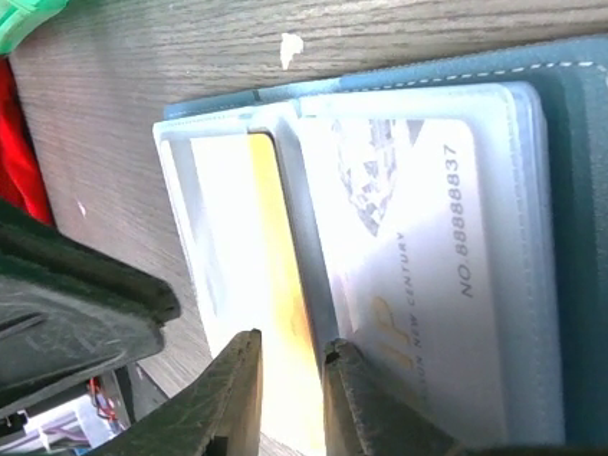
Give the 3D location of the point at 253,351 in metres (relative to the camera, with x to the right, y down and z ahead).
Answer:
(-0.010, 0.026, 0.128)

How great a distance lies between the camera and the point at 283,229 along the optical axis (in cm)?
14.0

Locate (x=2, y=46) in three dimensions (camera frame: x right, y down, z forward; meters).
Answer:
(-0.128, -0.076, 0.268)

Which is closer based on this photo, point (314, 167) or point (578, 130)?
point (578, 130)

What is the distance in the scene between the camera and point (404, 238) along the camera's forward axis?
10.7 cm

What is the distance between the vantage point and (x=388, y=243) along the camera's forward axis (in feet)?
0.365

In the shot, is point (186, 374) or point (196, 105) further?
point (186, 374)

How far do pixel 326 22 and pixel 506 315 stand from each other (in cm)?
7.1

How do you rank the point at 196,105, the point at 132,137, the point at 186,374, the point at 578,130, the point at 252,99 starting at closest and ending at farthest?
the point at 578,130
the point at 252,99
the point at 196,105
the point at 132,137
the point at 186,374

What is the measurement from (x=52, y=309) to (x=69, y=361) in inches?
0.75

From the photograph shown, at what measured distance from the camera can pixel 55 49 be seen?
0.322 m

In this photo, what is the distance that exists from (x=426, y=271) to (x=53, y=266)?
135 millimetres

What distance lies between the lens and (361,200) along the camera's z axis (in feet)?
0.374

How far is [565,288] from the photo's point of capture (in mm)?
91

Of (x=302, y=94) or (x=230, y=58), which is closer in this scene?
(x=302, y=94)

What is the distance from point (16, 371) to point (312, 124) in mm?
131

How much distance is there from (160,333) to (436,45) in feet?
0.385

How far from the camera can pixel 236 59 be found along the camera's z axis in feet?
0.546

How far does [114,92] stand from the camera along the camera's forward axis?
0.262 metres

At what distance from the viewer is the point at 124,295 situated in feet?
0.640

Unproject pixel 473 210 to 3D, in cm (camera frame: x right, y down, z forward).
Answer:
(2.5, -0.2, 9.2)

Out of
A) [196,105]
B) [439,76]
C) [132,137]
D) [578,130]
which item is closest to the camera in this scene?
[578,130]

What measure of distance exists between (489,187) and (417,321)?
0.104ft
